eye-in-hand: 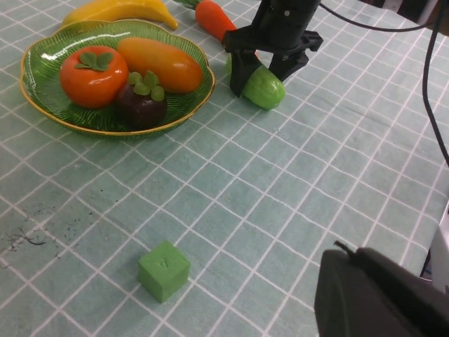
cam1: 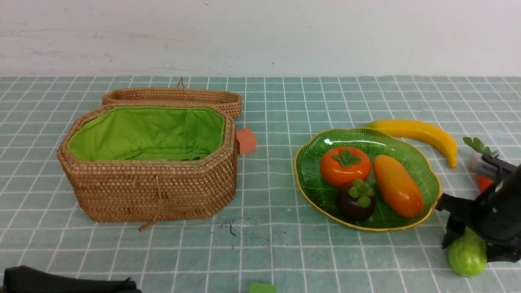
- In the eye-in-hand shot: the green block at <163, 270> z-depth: 14.9 inches
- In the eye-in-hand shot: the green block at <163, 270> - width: 1.9 inches
